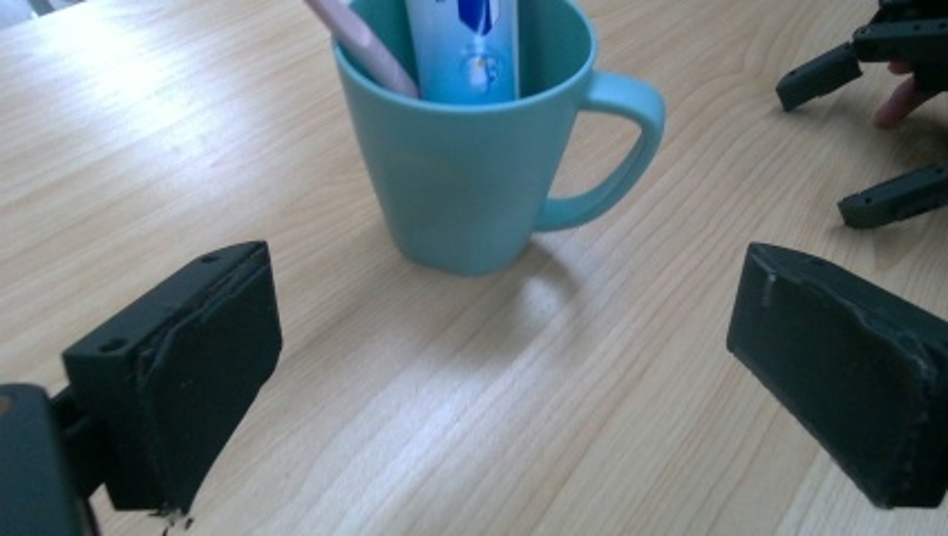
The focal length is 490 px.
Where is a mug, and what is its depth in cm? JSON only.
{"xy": [461, 159], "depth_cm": 15.7}
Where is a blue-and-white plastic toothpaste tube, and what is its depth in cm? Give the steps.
Pixel: (461, 27)
Edge pixels: (416, 52), (517, 52)
Apparent size = 517 - 416 = 101 px
True size ≈ 3.6 cm
Distance from the camera = focal length · true size / apparent size = 490 · 3.6 / 101 = 17.5 cm
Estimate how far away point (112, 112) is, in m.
0.280
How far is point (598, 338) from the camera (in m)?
0.211
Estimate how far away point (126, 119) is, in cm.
27.7
